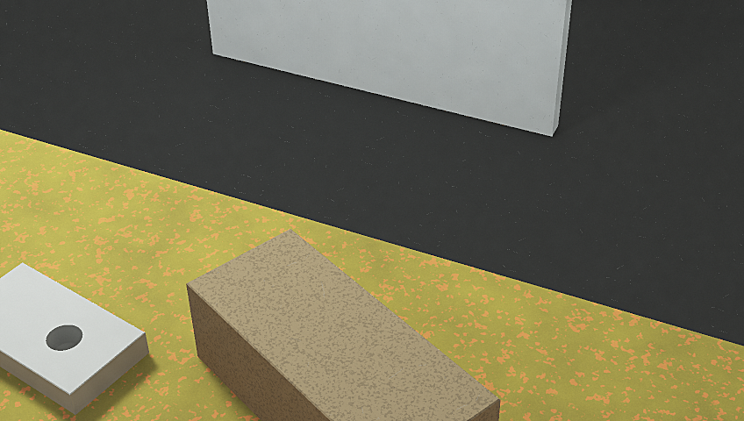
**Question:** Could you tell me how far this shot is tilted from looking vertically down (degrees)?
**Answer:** 51

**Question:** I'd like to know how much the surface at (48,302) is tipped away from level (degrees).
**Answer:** 0

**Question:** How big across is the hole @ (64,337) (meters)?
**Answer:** 0.022

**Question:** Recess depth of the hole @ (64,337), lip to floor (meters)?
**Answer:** 0.015

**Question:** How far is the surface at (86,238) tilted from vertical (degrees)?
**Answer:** 90

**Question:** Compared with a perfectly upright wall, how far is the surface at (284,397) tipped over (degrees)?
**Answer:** 0

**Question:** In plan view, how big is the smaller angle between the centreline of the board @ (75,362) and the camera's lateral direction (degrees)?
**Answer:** 36

